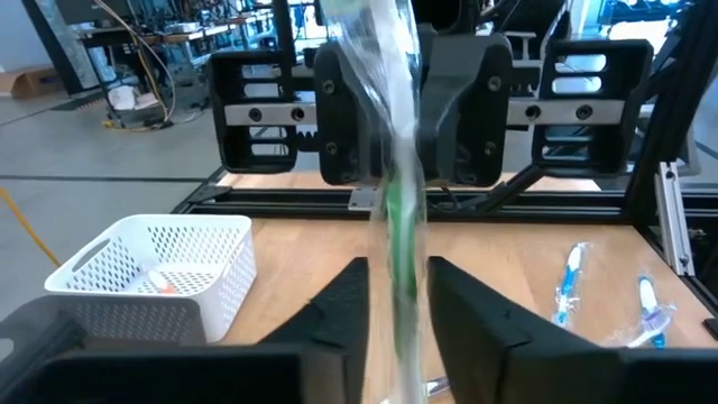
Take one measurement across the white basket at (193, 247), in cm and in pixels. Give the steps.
Actual size: about 20.3 cm
Edges: (95, 238), (249, 286)
Size in the image = sqrt((249 - 95)^2 + (286 - 238)^2) = 161 px
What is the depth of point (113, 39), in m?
3.803
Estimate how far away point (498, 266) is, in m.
0.491
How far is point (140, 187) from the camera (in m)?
2.706
